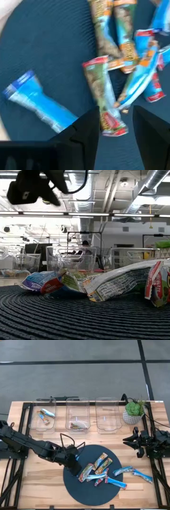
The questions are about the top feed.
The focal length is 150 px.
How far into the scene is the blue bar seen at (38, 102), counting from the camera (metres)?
Roughly 0.211 m.
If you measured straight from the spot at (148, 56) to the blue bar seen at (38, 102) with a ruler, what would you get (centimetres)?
My estimate is 19.9 cm.
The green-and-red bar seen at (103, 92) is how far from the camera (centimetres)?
About 23.9 cm.
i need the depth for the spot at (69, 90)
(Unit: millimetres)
Close to 248 mm.
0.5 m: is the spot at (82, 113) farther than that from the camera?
Nope
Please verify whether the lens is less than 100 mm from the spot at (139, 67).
Nope
